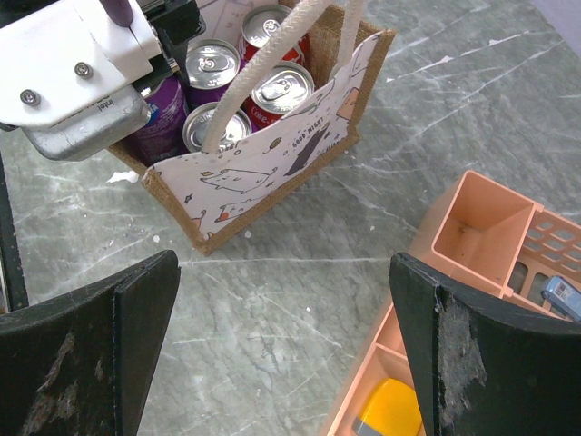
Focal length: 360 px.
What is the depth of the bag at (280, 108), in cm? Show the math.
Real size ≈ 20.6 cm
Opposite edges: (159, 201), (383, 30)
Size in the image = √((383 − 159)² + (201 − 30)²) = 282 px
Distance = focal length × real size ÷ size in the image = 360 × 20.6 ÷ 282 = 26.3 cm
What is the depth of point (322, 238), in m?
0.37
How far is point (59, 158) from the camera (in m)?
0.13
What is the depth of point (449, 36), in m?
0.47
